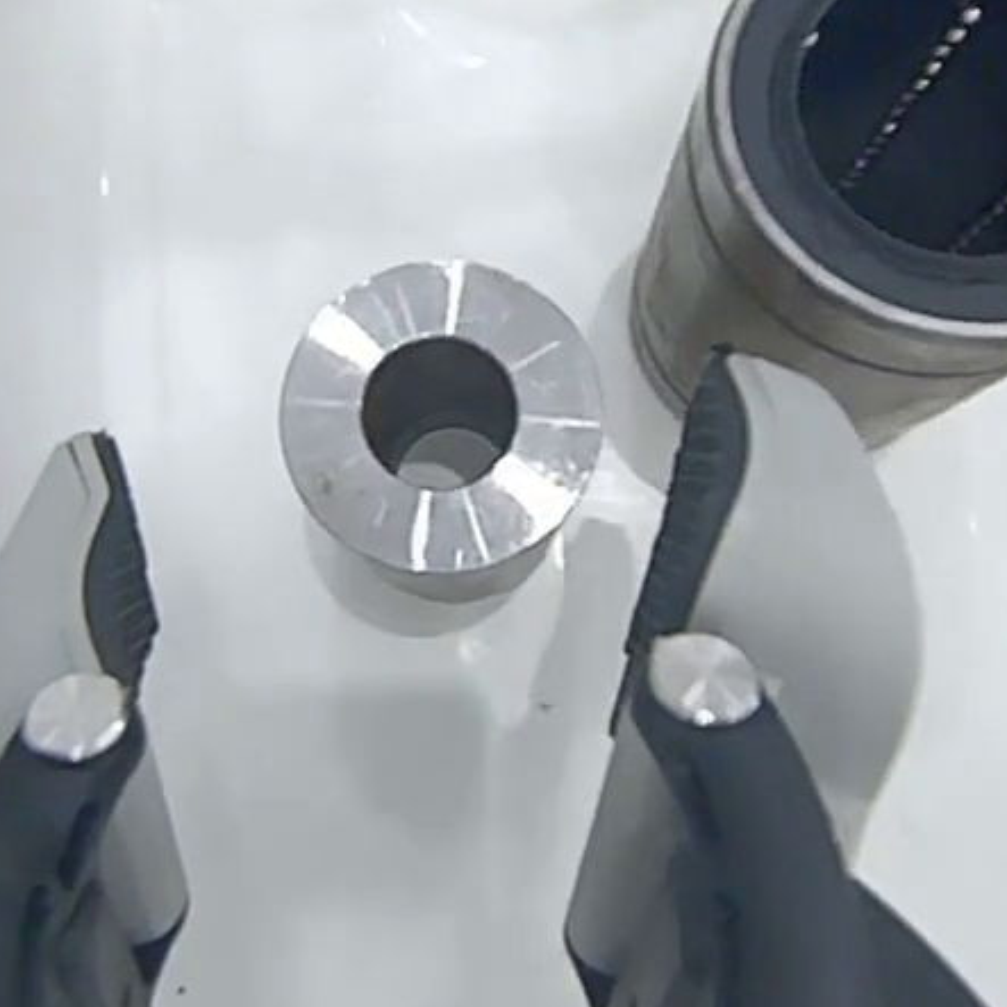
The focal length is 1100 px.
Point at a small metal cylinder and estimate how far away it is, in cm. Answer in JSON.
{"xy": [439, 398], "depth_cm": 14.4}
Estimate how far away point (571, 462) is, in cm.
12.8
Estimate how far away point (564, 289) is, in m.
0.183
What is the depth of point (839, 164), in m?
0.146
